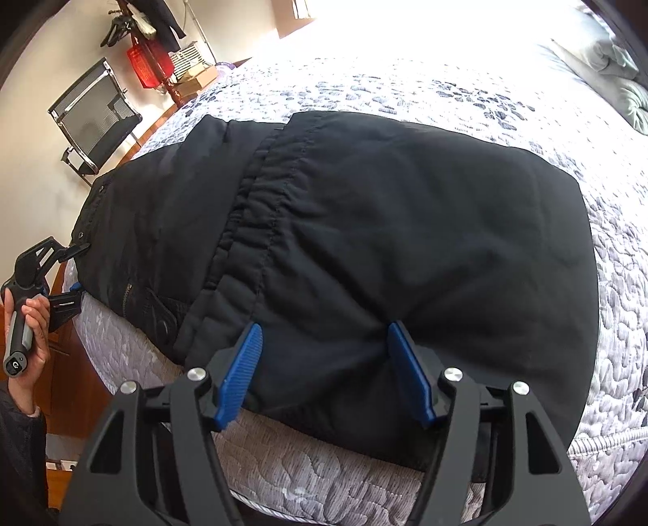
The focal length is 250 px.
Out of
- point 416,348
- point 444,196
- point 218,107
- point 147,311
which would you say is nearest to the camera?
point 416,348

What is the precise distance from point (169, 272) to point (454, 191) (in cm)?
19.3

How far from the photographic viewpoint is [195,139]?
203 millimetres

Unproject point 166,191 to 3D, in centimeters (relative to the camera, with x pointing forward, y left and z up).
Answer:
(18.4, 14.6, 6.8)

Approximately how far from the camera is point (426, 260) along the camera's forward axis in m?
0.108

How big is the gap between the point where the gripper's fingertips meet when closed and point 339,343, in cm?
1.6

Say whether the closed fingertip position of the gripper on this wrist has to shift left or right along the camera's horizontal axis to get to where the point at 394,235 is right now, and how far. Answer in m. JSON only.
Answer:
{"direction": "right", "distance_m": 0.031}

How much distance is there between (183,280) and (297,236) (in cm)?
9.0

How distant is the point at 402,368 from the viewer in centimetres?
8.9

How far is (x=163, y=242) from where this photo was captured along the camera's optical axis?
163 mm

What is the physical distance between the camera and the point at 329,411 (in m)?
0.108

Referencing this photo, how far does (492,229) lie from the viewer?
10.3 cm

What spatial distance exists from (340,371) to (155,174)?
0.251 meters

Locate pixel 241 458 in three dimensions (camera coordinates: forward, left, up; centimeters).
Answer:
(13.1, 6.1, -13.9)

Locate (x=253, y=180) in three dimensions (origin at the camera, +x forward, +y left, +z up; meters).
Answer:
(0.156, 0.049, 0.058)

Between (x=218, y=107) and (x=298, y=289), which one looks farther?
(x=218, y=107)

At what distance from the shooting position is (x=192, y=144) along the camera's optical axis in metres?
0.200

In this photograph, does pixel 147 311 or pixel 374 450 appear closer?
pixel 374 450

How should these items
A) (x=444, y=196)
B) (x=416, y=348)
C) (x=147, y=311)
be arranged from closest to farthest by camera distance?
(x=416, y=348) → (x=444, y=196) → (x=147, y=311)

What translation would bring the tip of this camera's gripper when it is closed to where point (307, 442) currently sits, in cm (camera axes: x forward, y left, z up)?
(0.2, 1.4, -7.8)

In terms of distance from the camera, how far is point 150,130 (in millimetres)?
1488

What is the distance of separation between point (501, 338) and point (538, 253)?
0.048 m

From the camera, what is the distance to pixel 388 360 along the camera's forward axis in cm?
10.9

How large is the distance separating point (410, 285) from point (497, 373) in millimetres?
63

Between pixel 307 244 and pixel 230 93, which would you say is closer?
pixel 307 244

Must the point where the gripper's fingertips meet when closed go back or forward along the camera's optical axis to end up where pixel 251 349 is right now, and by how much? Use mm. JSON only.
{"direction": "back", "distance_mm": 28}

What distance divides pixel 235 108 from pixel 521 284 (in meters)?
0.468
